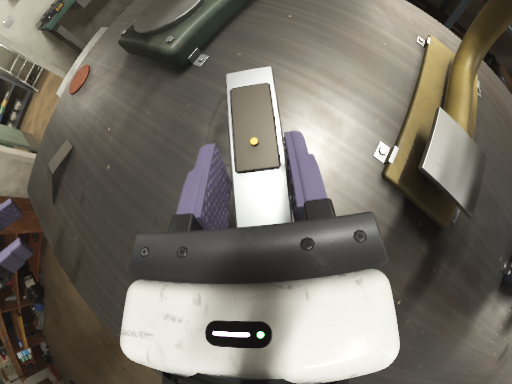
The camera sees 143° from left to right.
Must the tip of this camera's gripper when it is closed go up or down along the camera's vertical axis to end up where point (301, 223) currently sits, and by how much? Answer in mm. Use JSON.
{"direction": "down", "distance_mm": 31}

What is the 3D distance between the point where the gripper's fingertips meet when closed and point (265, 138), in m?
0.020

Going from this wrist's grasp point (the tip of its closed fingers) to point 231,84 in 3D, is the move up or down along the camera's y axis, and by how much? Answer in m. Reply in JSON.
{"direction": "up", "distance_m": 0.067}

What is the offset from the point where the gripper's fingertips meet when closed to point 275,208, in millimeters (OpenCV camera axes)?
(14, 31, 7)

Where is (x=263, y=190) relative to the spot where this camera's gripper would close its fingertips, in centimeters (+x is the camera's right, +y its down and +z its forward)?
(0.6, 1.9, 1.0)

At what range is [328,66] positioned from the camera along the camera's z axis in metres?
0.216

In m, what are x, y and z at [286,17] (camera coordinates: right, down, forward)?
(0.047, -0.266, 0.231)

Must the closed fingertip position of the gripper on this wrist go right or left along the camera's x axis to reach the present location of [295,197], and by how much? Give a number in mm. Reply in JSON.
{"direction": "right", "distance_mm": 17}

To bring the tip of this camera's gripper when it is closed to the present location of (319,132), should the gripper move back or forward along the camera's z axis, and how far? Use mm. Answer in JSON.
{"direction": "forward", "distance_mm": 83}

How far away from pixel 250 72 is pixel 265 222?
120mm

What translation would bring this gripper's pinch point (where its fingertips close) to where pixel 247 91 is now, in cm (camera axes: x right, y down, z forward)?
(-0.6, -5.6, 1.3)

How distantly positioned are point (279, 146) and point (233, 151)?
0.033 metres

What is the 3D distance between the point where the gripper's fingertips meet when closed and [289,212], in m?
0.042

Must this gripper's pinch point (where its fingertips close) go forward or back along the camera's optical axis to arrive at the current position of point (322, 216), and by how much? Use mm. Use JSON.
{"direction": "back", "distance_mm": 57}

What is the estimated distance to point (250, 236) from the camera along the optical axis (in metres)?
0.067

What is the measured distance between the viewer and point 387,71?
0.666 feet

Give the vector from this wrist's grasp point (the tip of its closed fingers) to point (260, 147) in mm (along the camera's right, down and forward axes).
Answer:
(4, -10, 8)

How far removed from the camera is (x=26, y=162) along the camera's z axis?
122.0cm

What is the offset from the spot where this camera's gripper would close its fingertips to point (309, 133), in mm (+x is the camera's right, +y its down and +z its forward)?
(60, -44, 84)

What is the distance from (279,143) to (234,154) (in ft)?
0.107
